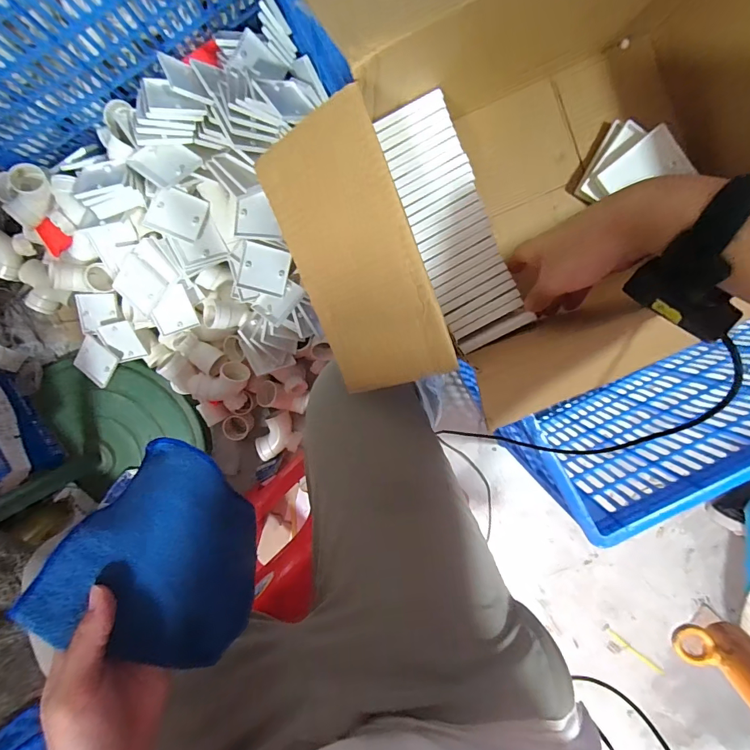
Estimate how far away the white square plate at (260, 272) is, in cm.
72.4
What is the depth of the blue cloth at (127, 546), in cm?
30.1
